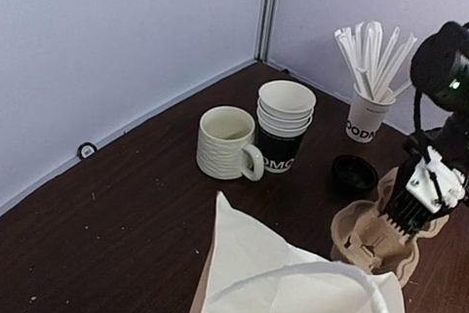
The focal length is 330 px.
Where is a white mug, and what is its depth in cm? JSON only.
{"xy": [227, 156], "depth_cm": 51.2}
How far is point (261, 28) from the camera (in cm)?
85.0
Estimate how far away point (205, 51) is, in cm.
72.9
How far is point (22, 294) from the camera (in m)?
0.343
